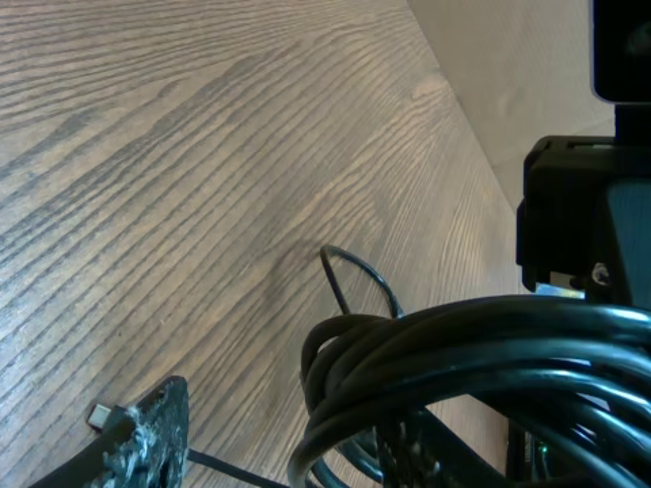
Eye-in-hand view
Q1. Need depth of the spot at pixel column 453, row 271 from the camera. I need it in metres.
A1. About 0.546m from the camera.

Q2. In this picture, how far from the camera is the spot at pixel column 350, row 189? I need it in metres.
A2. Its depth is about 0.407m.

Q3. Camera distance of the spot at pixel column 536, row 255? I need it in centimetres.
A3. Looks like 16.6cm.

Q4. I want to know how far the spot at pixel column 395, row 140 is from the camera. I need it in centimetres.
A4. Approximately 53.3cm.

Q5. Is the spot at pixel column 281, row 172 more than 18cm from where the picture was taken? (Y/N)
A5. Y

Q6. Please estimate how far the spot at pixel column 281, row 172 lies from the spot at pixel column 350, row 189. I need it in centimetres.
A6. Roughly 9.7cm in a straight line.

